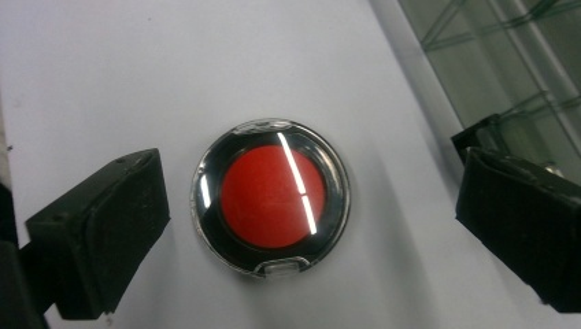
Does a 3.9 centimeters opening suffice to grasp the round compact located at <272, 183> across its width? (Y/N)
N
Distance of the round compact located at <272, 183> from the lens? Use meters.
0.116 meters
